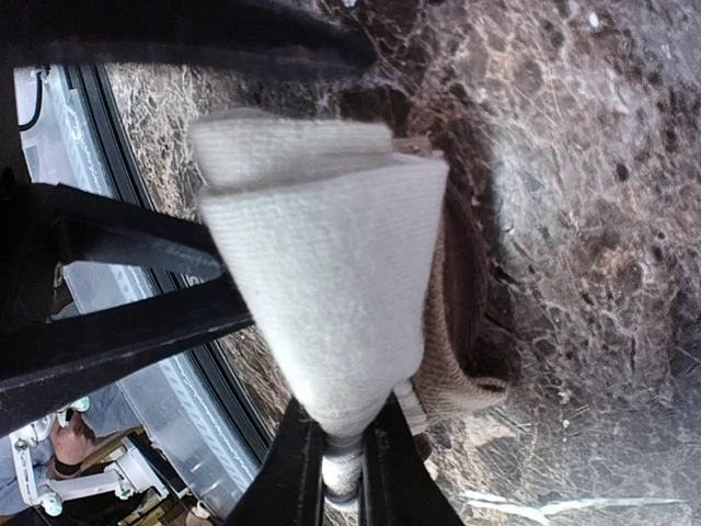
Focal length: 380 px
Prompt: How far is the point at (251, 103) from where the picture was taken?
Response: About 0.097m from the camera.

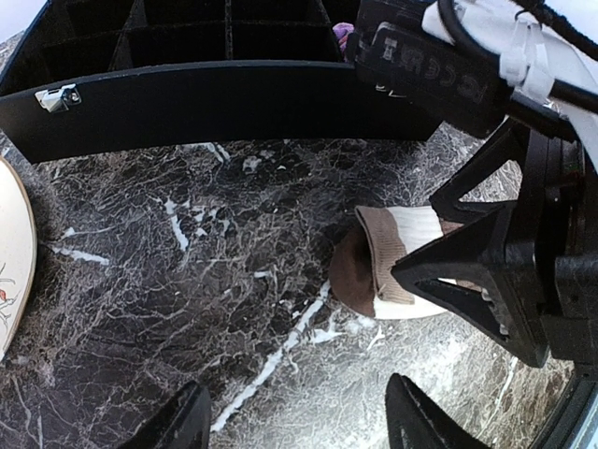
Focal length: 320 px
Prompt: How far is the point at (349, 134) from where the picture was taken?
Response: About 0.250m from the camera.

